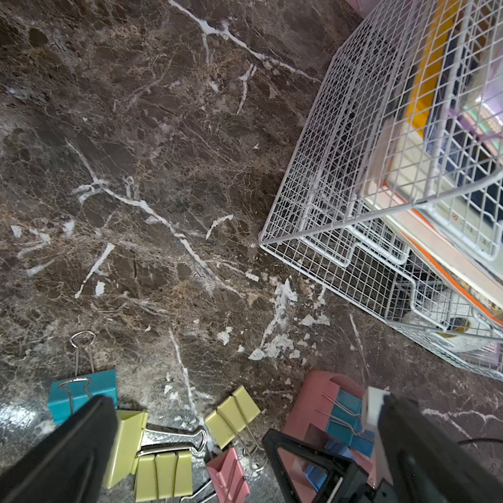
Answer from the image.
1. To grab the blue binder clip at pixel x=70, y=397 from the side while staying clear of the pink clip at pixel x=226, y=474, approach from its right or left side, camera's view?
Left
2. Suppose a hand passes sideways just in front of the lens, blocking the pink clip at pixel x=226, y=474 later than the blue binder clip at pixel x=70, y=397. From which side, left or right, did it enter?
Left
